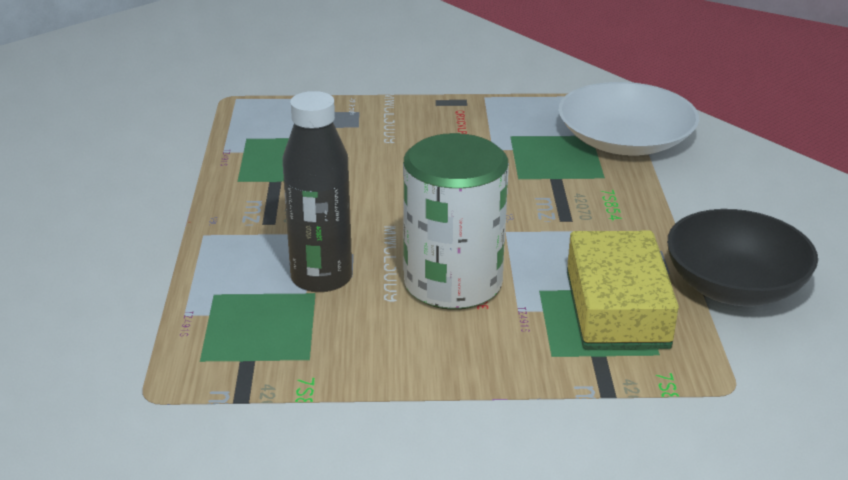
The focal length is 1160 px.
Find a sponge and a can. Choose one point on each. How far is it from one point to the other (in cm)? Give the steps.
Sponge: pixel (621, 291), depth ≈ 80.2 cm
Can: pixel (454, 220), depth ≈ 79.9 cm
Difference across the image ≈ 12.5 cm
Depth difference = 80.2 - 79.9 = 0.3 cm
Distance = √(difference across the image² + depth difference²) = √(12.5² + 0.3²) = 12.5 cm
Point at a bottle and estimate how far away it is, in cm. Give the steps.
Location: (317, 196)
Opposite edges: (310, 91), (323, 291)
Size in pixels = √((323 - 310)² + (291 - 91)²) = 200 px
Physical size ≈ 15.0 cm
Distance = focal length · physical size / size in pixels = 1160 · 15.0 / 200 = 87.0 cm
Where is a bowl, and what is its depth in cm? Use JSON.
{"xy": [741, 256], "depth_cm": 89.6}
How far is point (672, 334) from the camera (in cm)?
80.1
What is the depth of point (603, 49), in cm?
324.4
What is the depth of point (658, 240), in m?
0.925
